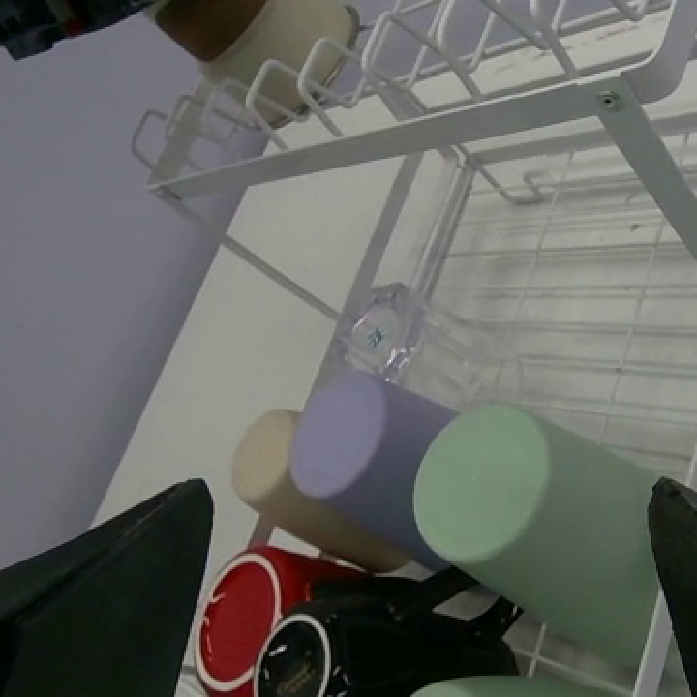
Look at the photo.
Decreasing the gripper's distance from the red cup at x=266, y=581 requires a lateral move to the left.
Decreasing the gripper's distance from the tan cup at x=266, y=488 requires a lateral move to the left.
